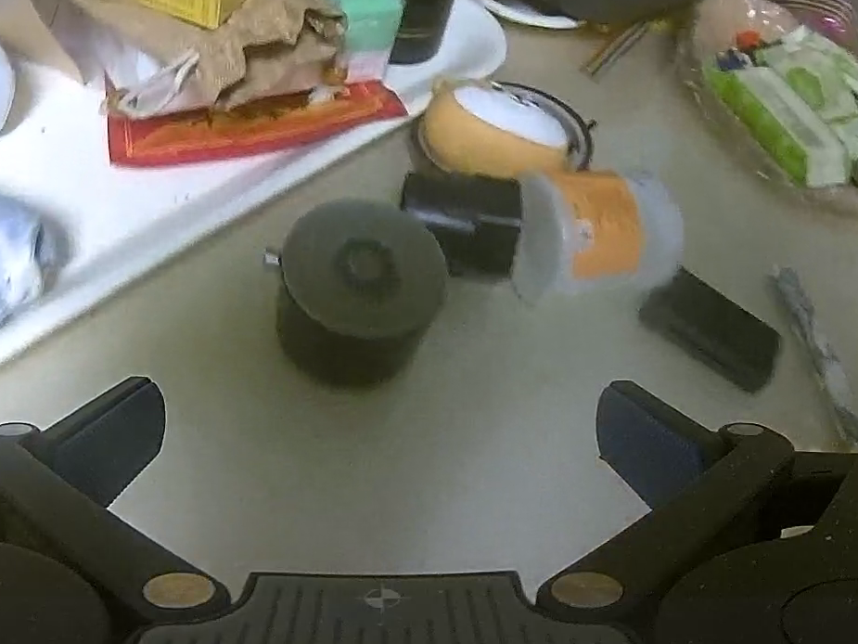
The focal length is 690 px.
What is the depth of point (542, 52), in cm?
42.3
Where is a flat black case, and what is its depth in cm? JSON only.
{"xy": [712, 325], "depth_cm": 28.1}
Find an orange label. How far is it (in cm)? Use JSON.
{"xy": [601, 232], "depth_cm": 25.5}
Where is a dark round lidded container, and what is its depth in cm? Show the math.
Pixel: (360, 292)
Opposite edges: (305, 373), (400, 210)
Size in the image = √((400 − 305)² + (373 − 210)²) = 189 px
Physical size ≈ 6.9 cm
Distance = focal length × physical size / size in the image = 690 × 6.9 / 189 = 25.2 cm
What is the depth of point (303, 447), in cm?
23.0
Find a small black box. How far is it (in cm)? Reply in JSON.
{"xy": [464, 223], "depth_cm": 26.3}
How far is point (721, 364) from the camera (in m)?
0.277
